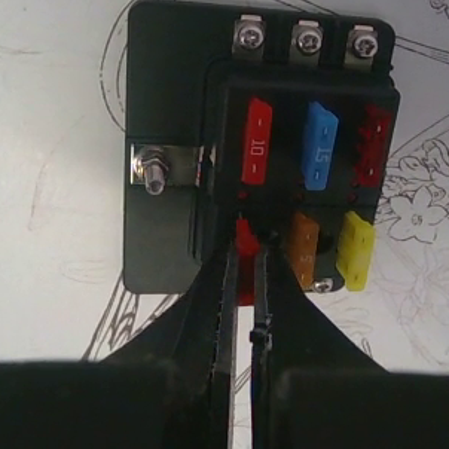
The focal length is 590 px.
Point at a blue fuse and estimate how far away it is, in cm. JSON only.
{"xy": [323, 121], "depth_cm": 13.5}
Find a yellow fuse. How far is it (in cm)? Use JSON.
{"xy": [356, 243], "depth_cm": 15.0}
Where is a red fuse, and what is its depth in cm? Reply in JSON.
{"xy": [259, 112], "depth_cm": 13.6}
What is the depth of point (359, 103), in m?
0.14
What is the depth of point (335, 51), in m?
0.15
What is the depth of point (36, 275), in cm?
17.4
